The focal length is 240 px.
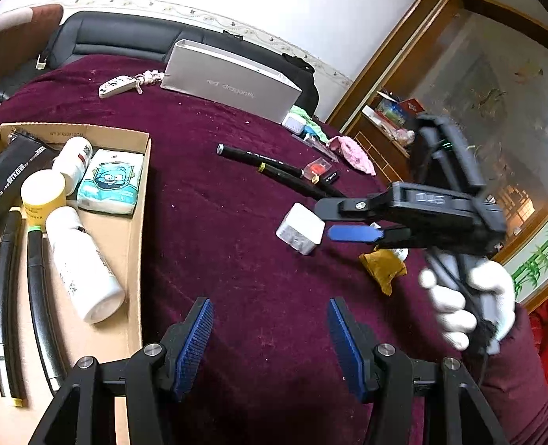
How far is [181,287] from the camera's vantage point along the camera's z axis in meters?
0.172

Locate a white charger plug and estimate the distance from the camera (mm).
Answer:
(300, 229), 264 mm

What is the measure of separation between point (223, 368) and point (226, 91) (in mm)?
486

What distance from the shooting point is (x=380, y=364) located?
0.221ft

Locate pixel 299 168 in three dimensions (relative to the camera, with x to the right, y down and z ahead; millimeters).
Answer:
(47, -97, 430)

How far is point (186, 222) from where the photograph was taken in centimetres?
21.9

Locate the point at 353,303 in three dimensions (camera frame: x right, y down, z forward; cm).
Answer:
(9.4, 9.3, 26.0)

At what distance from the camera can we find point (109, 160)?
0.192m

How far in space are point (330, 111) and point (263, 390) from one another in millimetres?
2118

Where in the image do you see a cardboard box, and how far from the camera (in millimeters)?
[145,180], 177 millimeters

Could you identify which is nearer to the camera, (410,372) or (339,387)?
(410,372)

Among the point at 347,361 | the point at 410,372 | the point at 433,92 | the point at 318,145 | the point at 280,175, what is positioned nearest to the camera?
the point at 410,372

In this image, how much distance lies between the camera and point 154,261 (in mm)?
174

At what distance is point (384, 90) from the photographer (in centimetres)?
127.6

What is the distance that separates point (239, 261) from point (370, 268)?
18.4 centimetres

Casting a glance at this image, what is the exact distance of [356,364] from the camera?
0.070 meters

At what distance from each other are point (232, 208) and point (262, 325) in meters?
0.134

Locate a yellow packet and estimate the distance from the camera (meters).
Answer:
(382,266), 0.307 meters

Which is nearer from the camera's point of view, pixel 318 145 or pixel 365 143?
pixel 318 145

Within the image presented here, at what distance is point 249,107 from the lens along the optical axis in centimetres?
48.6

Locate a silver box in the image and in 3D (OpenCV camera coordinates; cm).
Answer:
(226, 81), at (-9.3, -29.1, 42.8)
